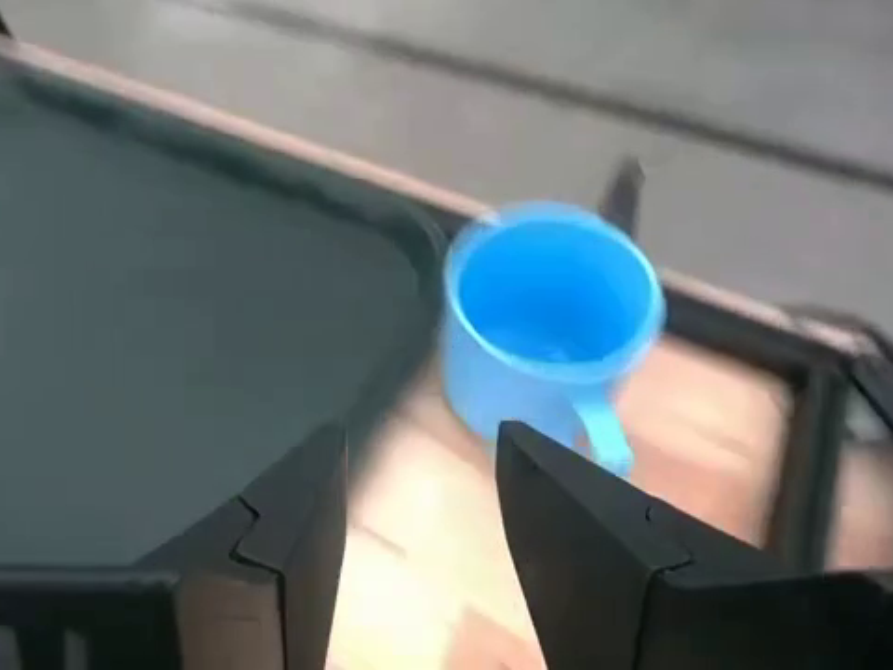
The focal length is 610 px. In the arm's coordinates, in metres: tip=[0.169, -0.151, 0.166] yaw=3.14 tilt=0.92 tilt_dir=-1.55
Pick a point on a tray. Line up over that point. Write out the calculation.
Tray: pixel (47, 317)
Spot straight below the gripper: (402, 606)
Offset right in the image ≈ -0.208 m
Offset up in the image ≈ 0.160 m
Image right, in the arm's axes = (cos(yaw), sin(yaw)) = (cos(3.14), sin(3.14)) = (-1.000, 0.002)
Image up, in the arm's axes = (-sin(yaw), cos(yaw)) = (-0.002, -1.000)
Move = offset right · image right + offset up · image up = -0.208 · (-1.000, 0.002) + 0.160 · (-0.002, -1.000) = (0.208, -0.160) m
Goal = tip + move = (0.169, -0.151) + (0.208, -0.160) = (0.377, -0.311) m
Distance to move = √(0.208² + (-0.160)²) = 0.262 m
Lined up already (within 0.02 m)? 0.262 ≥ 0.02, so no
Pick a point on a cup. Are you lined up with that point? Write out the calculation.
Cup: pixel (549, 317)
Spot straight below the gripper: (402, 606)
Offset right in the image ≈ 0.080 m
Offset up in the image ≈ 0.137 m
Image right, in the arm's axes = (cos(yaw), sin(yaw)) = (cos(3.14), sin(3.14)) = (-1.000, 0.002)
Image up, in the arm's axes = (-sin(yaw), cos(yaw)) = (-0.002, -1.000)
Move = offset right · image right + offset up · image up = 0.080 · (-1.000, 0.002) + 0.137 · (-0.002, -1.000) = (-0.080, -0.137) m
Goal = tip + move = (0.169, -0.151) + (-0.080, -0.137) = (0.089, -0.288) m
Distance to move = √((-0.080)² + (-0.137)²) = 0.159 m
Lined up (within 0.02 m)? 0.159 ≥ 0.02, so no
